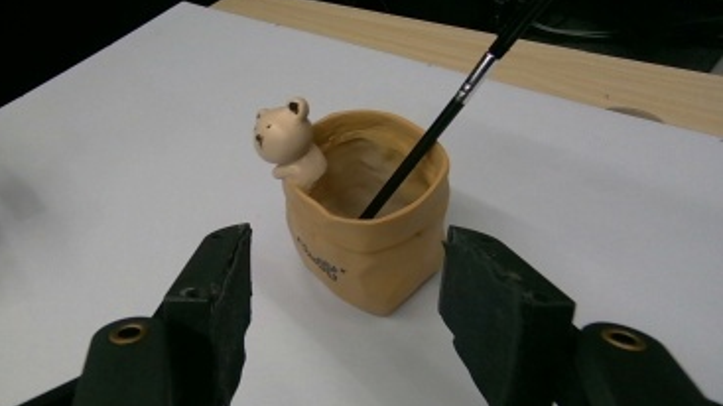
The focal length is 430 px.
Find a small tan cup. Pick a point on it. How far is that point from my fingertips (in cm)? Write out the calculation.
Where the fingertips would meet: pixel (338, 249), depth: about 11.2 cm
Small tan cup: pixel (373, 259), depth: about 18.5 cm
Forward = object depth - fingertip depth = 18.5 - 11.2 = 7.3 cm
Right of the fingertips: about 2.1 cm
Down from the fingertips: about 0.8 cm
Distance = sqrt(forward^2 + right^2 + down^2) = sqrt(7.3^2 + 2.1^2 + 0.8^2) = 7.6 cm
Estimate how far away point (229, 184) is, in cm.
31.8
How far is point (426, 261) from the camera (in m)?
0.20
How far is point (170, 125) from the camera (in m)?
0.39
